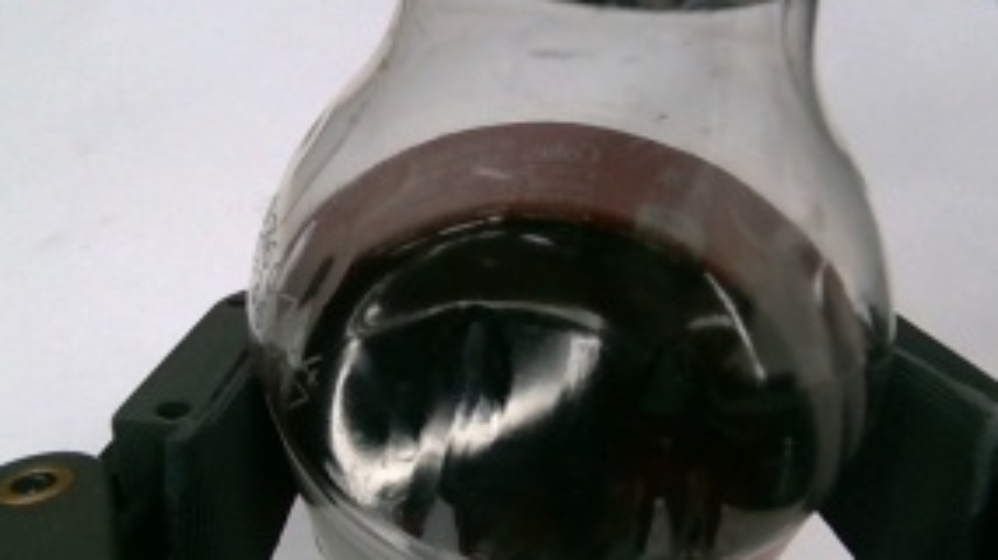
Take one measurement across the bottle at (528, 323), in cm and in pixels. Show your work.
Actual size ~ 6.8 cm
Endpoints: (253, 323), (891, 323)
Size in the image = 891 - 253 = 638 px
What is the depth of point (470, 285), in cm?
7.0
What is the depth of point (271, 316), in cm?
7.9
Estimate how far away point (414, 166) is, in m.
0.070
